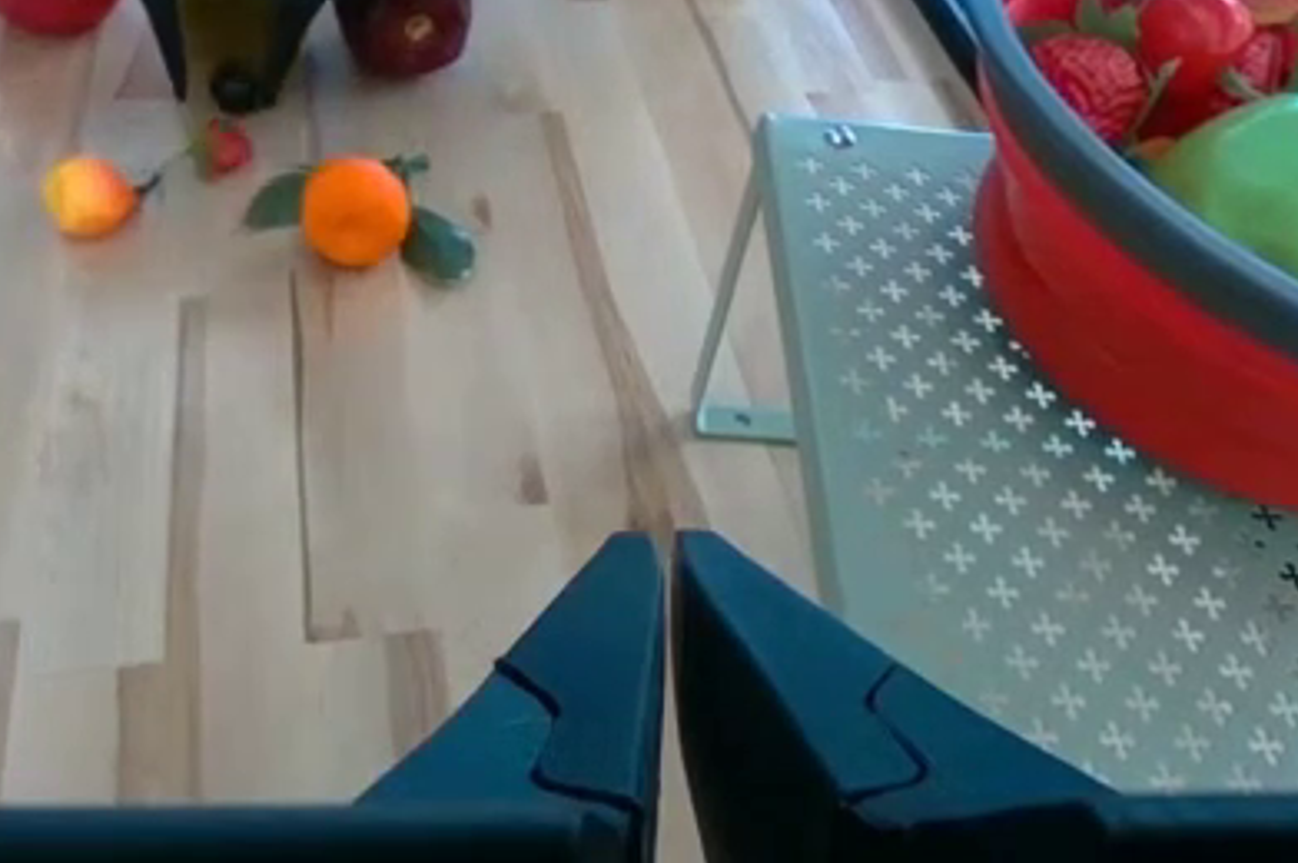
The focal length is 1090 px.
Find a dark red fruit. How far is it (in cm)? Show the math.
Pixel: (409, 14)
Opposite edges: (343, 28), (466, 28)
Apparent size = 466 - 343 = 123 px
Actual size ≈ 5.7 cm
Depth = focal length * actual size / apparent size = 1090 * 5.7 / 123 = 50.5 cm
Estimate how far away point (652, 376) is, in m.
0.430
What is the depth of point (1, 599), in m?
0.343
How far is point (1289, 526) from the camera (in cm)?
24.3
